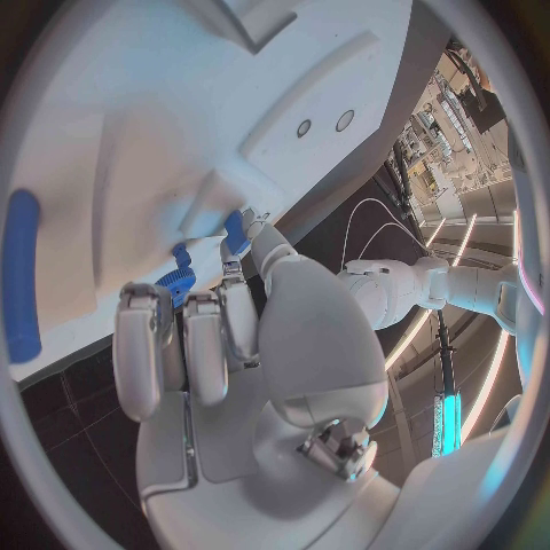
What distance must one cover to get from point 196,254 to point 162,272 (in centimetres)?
4.2

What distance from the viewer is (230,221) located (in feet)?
0.409

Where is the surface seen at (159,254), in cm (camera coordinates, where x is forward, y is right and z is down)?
(11.2, -9.4, -1.3)

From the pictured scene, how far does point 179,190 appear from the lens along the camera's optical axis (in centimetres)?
7.9

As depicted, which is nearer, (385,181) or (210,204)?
(210,204)

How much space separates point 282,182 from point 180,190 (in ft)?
0.319

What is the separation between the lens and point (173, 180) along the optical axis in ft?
0.231

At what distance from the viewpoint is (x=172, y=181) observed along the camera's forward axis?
7.1 cm

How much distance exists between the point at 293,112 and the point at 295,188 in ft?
0.339

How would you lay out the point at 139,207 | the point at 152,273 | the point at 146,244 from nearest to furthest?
the point at 139,207 < the point at 146,244 < the point at 152,273

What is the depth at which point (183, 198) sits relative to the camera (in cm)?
8.7

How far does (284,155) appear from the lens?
10.6 cm

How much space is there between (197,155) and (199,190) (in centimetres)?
2.5

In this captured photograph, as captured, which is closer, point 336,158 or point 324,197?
point 336,158

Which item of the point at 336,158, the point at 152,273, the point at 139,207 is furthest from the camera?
the point at 336,158

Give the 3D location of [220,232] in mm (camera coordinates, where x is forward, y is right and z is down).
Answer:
(144, -48, -33)

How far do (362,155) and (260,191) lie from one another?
22.8 centimetres

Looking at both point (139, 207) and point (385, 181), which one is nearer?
point (139, 207)

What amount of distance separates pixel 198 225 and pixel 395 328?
1395 mm

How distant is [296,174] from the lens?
146 millimetres

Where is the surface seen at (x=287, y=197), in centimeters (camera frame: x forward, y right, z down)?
(18.5, 2.2, -7.7)

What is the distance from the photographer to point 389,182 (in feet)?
1.755

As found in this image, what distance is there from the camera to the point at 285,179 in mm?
140
